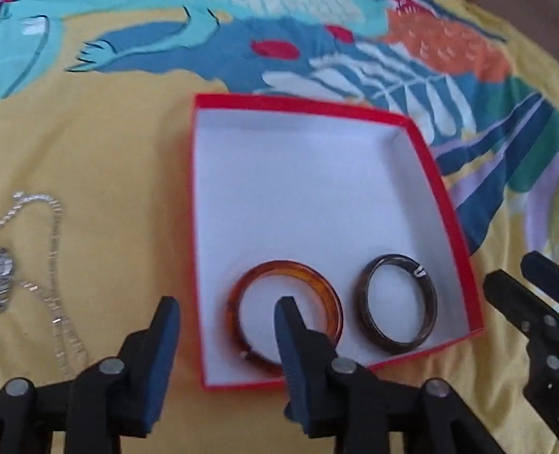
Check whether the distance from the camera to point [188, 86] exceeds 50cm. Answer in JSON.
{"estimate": false}

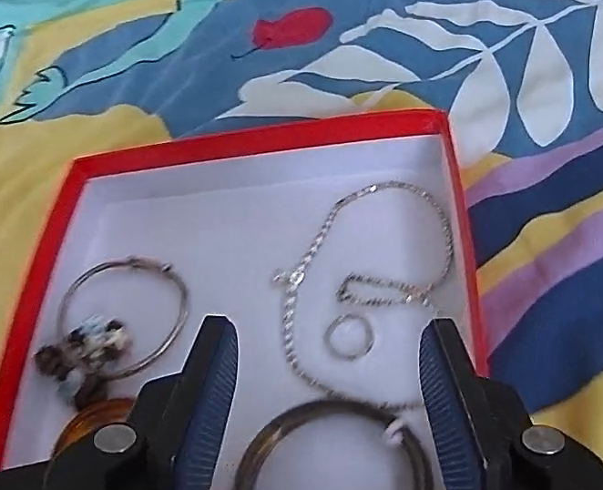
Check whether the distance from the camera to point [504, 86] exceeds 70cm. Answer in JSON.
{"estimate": false}

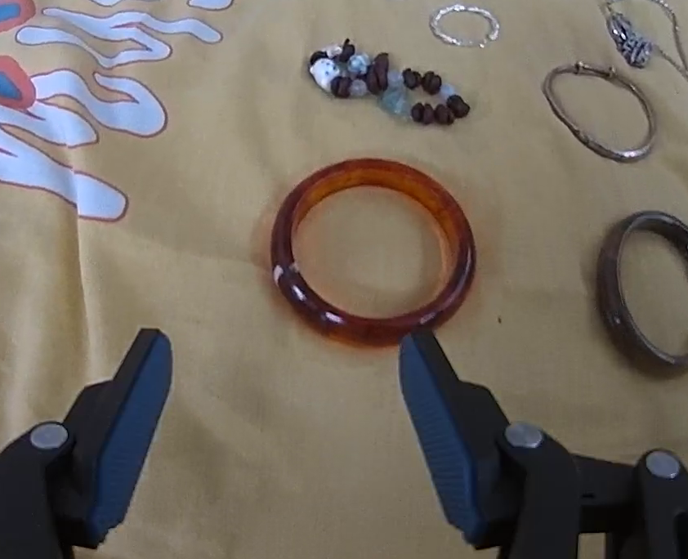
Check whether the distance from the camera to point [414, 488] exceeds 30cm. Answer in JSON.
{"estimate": false}

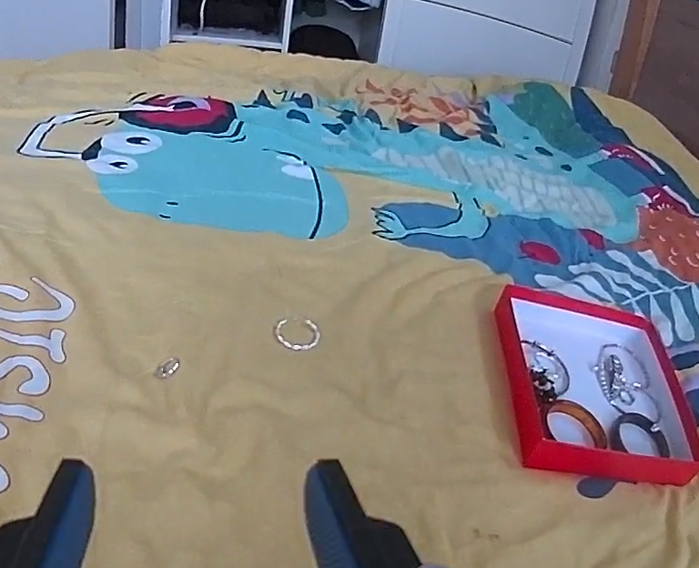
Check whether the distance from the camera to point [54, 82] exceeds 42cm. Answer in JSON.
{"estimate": true}

